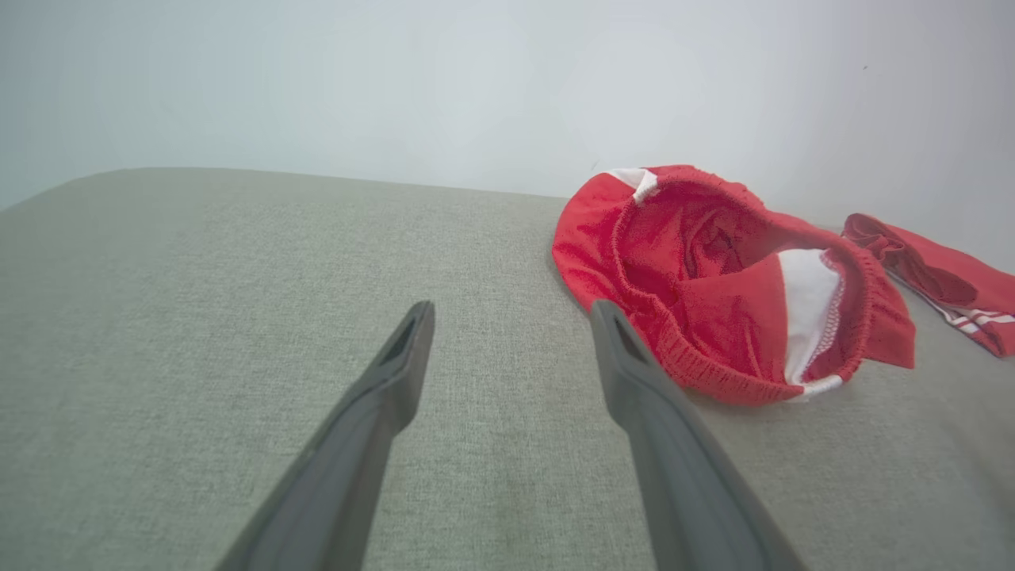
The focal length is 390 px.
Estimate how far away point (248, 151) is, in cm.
52.2
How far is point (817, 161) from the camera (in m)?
0.622
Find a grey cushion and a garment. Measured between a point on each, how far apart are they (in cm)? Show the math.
Grey cushion: pixel (209, 288), depth ≈ 23.0 cm
Garment: pixel (759, 304), depth ≈ 20.0 cm
Gap in the image plane ≈ 31.2 cm
Depth gap = 23.0 - 20.0 = 3.0 cm
Total distance = √(gap in the image plane² + depth gap²) = √(31.2² + 3.0²) = 31.3 cm
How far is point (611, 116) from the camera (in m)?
0.550
